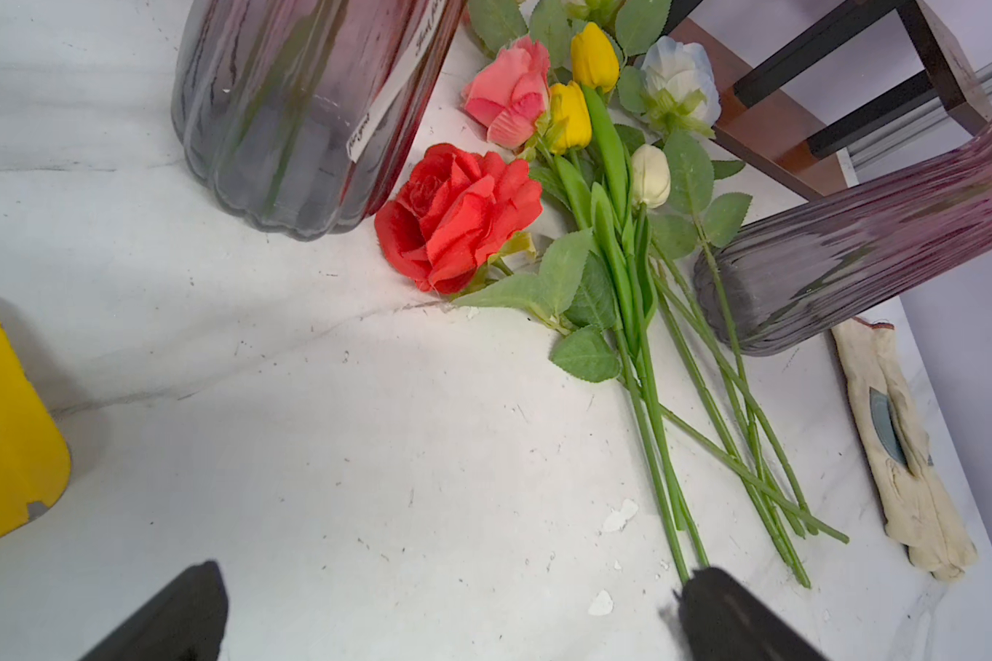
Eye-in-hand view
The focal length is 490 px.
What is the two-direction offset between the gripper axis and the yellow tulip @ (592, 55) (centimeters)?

right: 9.8 cm; up: 8.6 cm

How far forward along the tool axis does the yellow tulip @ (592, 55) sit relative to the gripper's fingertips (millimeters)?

343 mm

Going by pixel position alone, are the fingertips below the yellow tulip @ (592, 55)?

yes

